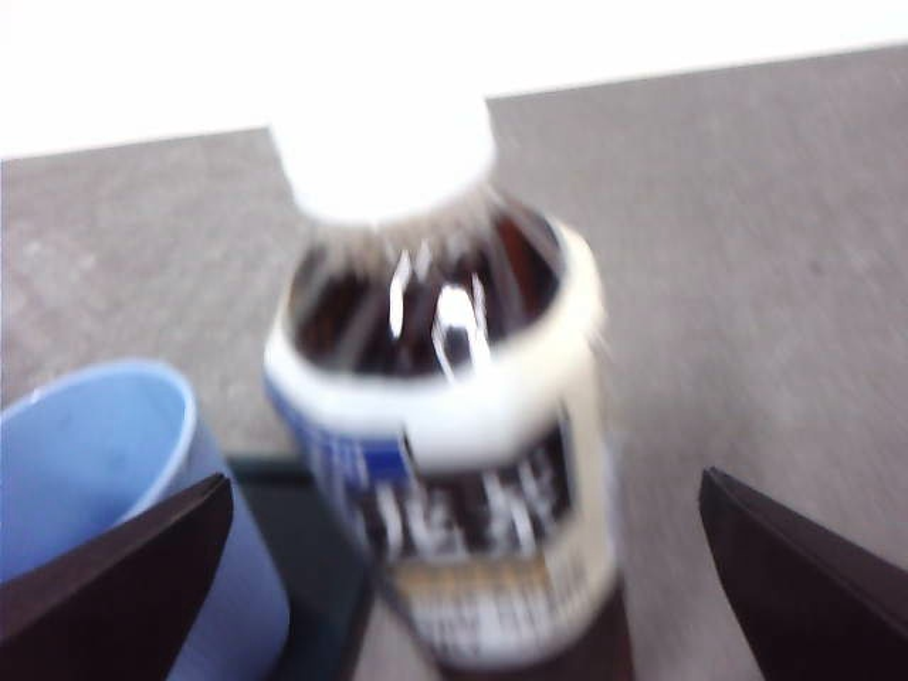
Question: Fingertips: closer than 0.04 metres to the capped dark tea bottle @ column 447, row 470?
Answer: Yes.

